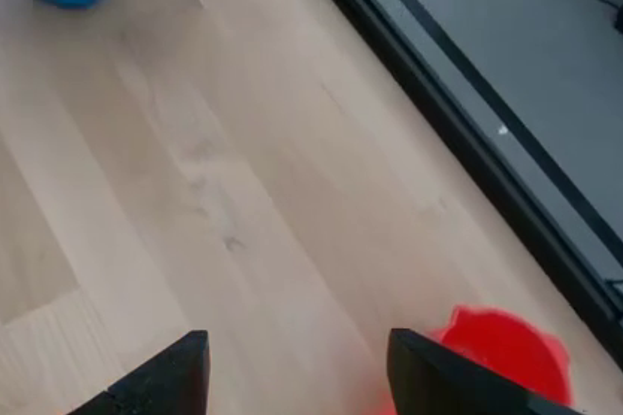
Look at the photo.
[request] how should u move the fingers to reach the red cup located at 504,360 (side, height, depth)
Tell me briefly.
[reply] 14.8 cm right, 10.5 cm down and 16.6 cm forward in the hand's frame.
